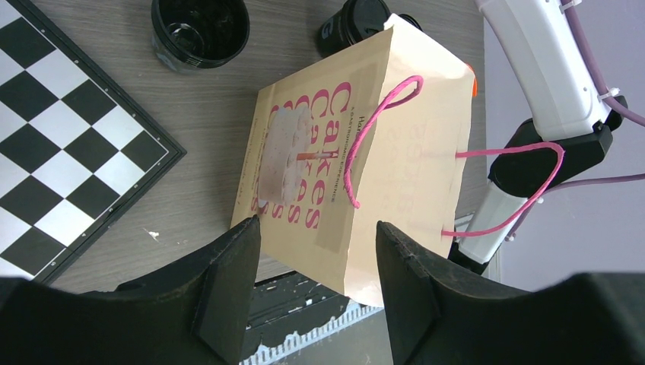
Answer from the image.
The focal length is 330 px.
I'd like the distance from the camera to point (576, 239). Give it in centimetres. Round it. approx. 73 cm
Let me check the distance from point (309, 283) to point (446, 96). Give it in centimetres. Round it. approx. 37 cm
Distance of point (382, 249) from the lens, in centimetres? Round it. approx. 13 cm
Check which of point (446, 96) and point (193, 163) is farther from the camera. point (193, 163)
